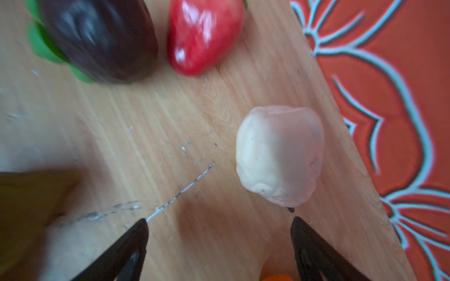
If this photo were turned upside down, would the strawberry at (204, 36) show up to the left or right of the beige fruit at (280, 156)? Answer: right
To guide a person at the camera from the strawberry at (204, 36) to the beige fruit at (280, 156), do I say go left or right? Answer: right
